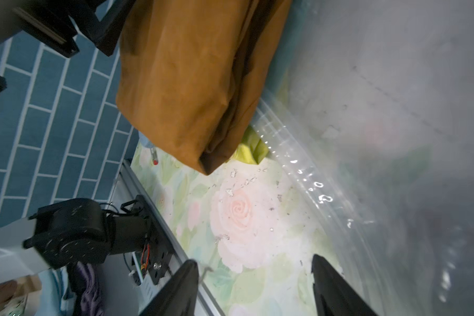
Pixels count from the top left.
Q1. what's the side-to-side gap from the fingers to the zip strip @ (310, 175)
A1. Right by 5.9 cm

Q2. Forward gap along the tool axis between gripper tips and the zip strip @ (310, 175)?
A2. Approx. 9.1 cm

